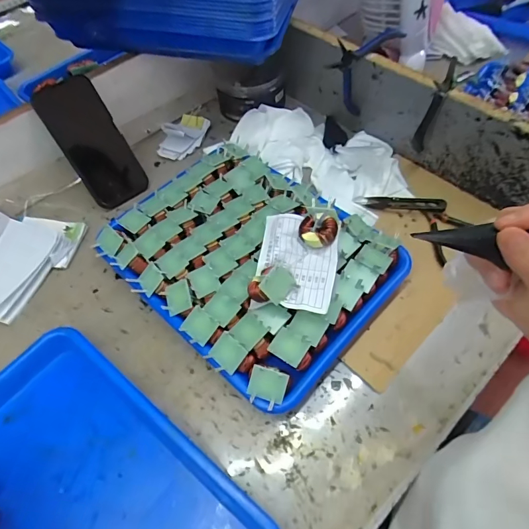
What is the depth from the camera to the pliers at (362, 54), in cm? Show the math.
Opposite edges: (398, 29), (349, 112)
True size across the line of sight ≈ 13.9 cm
Size in the image = sqrt((398 - 349)^2 + (112 - 29)^2) = 96 px
Focal length ≈ 400 px
Depth = focal length * true size / size in the image = 400 * 13.9 / 96 = 57.9 cm
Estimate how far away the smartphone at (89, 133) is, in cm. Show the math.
Opposite edges: (55, 83), (127, 201)
True size across the line of sight ≈ 19.5 cm
Size in the image = sqrt((127 - 55)^2 + (201 - 83)^2) = 138 px
Depth = focal length * true size / size in the image = 400 * 19.5 / 138 = 56.5 cm
